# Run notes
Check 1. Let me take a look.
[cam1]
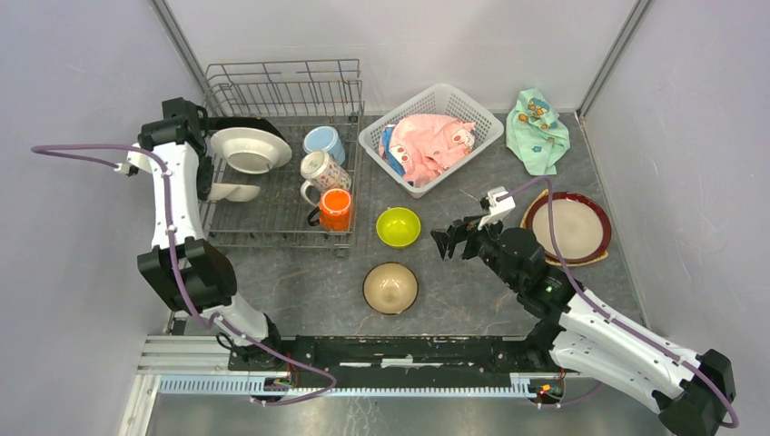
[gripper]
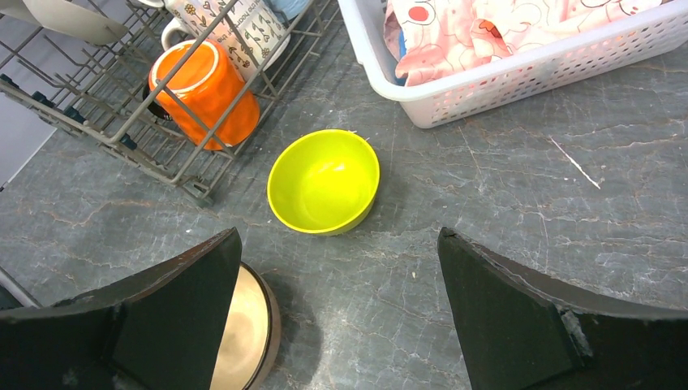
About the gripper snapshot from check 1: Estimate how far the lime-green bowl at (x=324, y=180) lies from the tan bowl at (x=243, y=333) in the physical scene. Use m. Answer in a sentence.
The estimated distance from the lime-green bowl at (x=324, y=180) to the tan bowl at (x=243, y=333) is 0.174 meters.
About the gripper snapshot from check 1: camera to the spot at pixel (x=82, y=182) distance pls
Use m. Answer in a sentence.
The spot at pixel (x=82, y=182) is at a depth of 0.509 meters.
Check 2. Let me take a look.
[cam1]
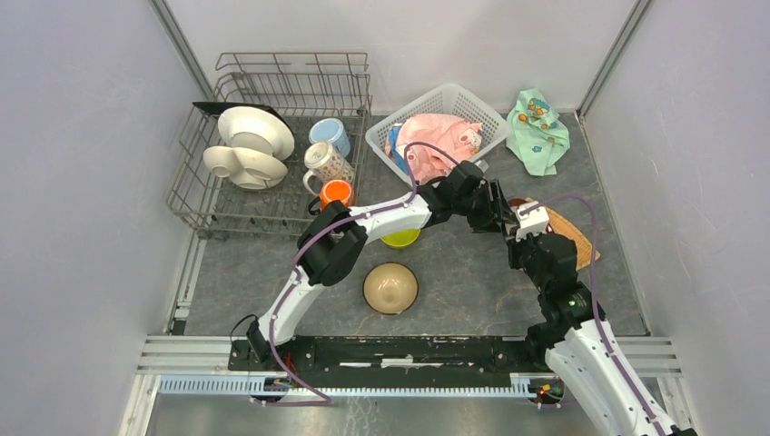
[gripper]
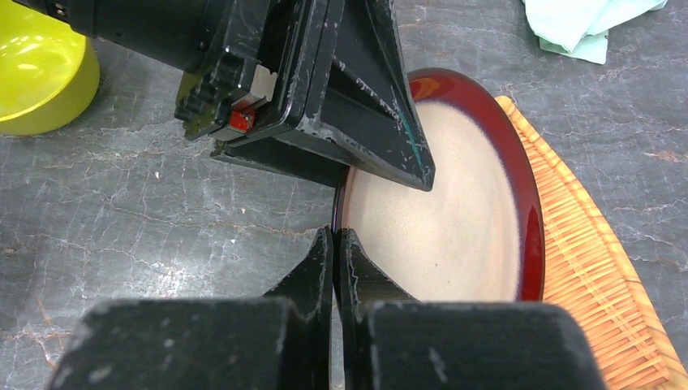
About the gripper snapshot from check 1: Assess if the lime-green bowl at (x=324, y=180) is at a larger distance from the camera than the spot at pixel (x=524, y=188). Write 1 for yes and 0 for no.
1
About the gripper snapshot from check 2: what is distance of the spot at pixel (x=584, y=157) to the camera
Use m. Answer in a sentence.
The picture puts the spot at pixel (x=584, y=157) at a depth of 0.312 meters.
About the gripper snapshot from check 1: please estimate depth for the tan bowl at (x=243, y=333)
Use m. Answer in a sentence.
The tan bowl at (x=243, y=333) has a depth from the camera of 0.334 meters.
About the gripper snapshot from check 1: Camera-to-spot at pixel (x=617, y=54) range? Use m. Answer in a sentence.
The camera sees the spot at pixel (x=617, y=54) at a depth of 0.325 meters.
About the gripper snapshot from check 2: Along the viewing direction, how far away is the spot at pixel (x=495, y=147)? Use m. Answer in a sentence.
The distance between the lens and the spot at pixel (x=495, y=147) is 0.223 meters.
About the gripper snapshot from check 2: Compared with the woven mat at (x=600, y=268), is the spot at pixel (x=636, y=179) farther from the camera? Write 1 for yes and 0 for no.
1
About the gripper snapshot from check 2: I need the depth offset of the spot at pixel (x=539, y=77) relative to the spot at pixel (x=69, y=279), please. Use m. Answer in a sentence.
The spot at pixel (x=539, y=77) is more remote from the camera than the spot at pixel (x=69, y=279) by 0.088 meters.
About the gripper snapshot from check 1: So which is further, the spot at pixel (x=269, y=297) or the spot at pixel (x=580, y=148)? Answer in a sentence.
For the spot at pixel (x=269, y=297) versus the spot at pixel (x=580, y=148), the deeper object is the spot at pixel (x=580, y=148).
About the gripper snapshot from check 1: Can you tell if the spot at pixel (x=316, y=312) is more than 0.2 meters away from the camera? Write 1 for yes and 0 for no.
1
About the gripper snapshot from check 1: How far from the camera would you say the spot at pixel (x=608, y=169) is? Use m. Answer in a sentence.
Along the camera's viewing axis, the spot at pixel (x=608, y=169) is 0.322 meters out.
